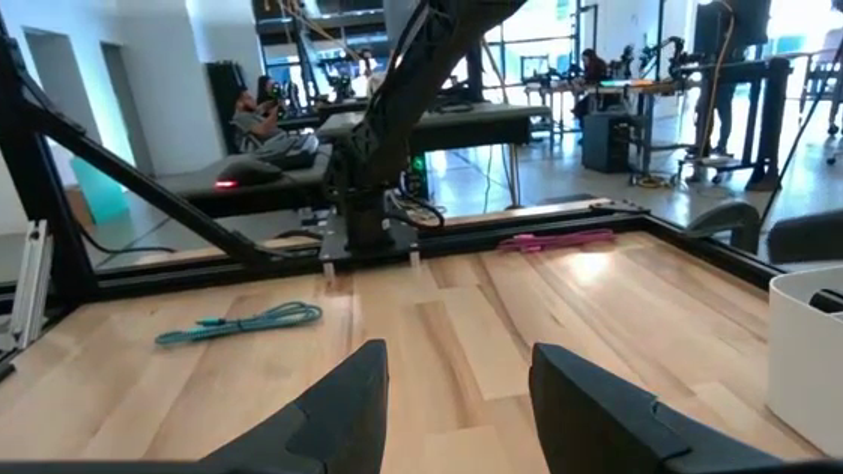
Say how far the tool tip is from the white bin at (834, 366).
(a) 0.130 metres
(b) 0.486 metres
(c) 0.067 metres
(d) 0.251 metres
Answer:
d
